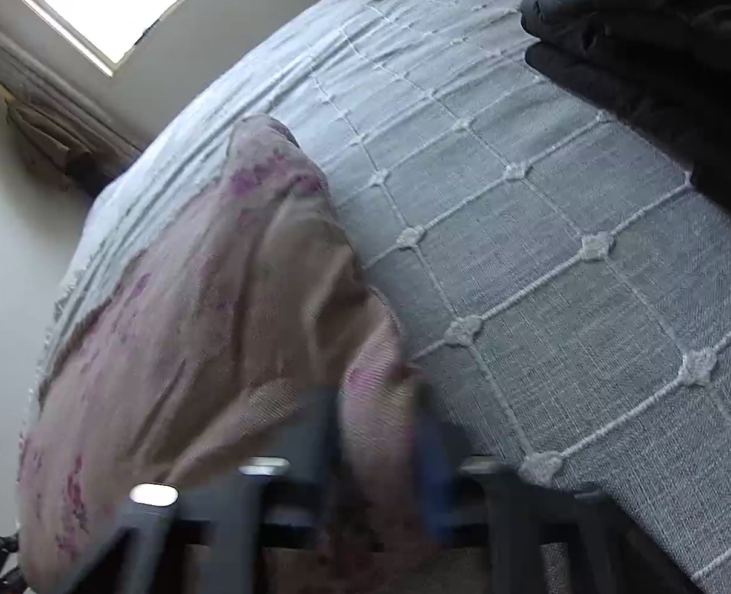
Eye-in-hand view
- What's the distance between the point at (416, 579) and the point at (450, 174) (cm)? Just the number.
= 22.3
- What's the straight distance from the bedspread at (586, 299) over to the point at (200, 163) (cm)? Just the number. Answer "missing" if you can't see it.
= 63.9
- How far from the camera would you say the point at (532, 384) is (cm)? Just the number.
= 13.7
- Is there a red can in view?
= no
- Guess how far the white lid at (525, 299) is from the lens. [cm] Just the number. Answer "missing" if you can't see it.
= missing
